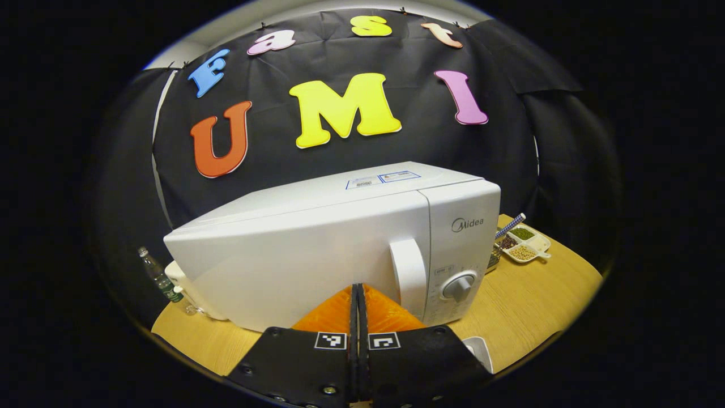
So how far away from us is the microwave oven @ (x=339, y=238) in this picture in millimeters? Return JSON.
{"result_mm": 124}

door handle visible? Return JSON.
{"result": true}

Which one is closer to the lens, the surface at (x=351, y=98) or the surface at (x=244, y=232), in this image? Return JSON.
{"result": "surface at (x=244, y=232)"}

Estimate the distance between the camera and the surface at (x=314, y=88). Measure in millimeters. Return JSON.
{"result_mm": 487}

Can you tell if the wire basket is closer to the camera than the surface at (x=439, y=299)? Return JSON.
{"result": null}

